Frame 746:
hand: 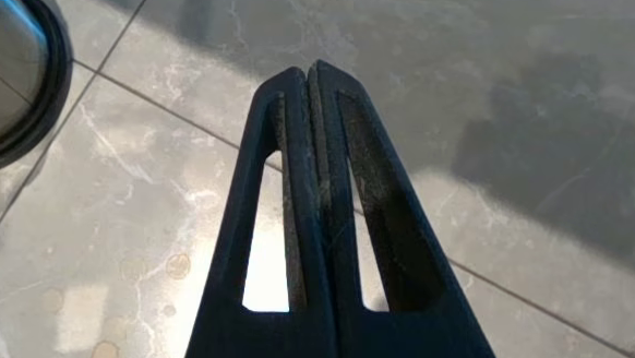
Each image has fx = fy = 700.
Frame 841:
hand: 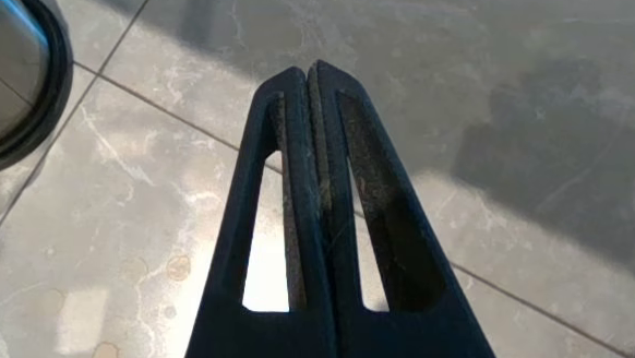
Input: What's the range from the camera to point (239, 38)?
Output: approx. 74.9 cm
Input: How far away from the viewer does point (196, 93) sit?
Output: approx. 73.6 cm
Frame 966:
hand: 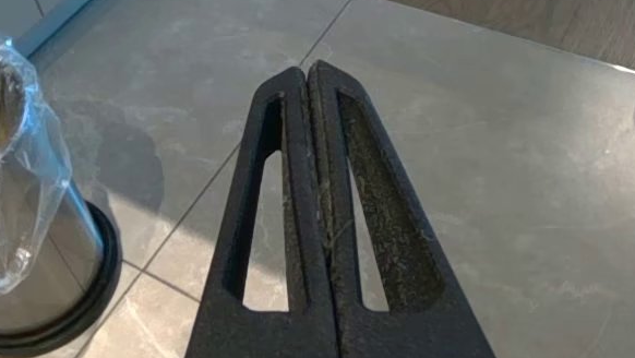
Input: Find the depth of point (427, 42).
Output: approx. 109.2 cm
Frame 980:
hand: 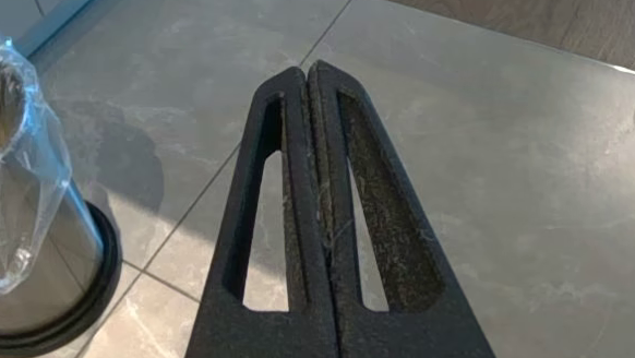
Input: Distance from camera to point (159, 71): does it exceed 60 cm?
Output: yes
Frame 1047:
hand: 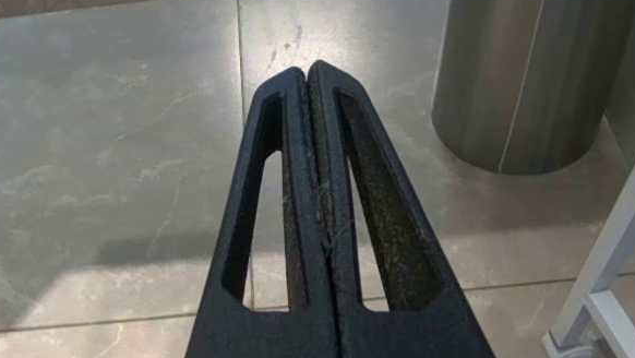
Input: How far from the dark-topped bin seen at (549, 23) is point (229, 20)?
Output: approx. 56.0 cm
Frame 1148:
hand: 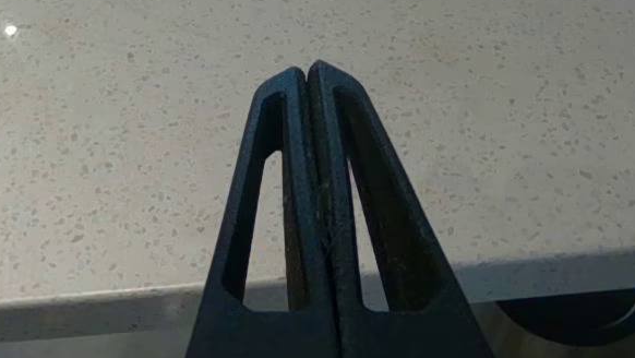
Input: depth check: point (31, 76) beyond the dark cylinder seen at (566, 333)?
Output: no
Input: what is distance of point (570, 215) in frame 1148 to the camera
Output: approx. 31.7 cm
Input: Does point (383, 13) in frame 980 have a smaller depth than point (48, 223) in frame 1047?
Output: no
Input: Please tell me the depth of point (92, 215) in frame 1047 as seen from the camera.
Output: approx. 92.5 cm
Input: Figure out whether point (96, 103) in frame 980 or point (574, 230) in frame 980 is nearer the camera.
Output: point (574, 230) in frame 980
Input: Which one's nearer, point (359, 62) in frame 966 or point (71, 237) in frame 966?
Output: point (71, 237) in frame 966
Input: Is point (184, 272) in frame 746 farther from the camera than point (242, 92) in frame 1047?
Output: no
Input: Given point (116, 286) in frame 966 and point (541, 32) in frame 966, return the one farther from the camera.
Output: point (541, 32) in frame 966
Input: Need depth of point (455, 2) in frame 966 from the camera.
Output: approx. 114.5 cm
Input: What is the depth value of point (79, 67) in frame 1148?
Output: approx. 38.7 cm
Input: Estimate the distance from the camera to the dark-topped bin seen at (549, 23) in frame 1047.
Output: approx. 76.4 cm
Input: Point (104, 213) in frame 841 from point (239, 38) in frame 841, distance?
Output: approx. 23.4 cm
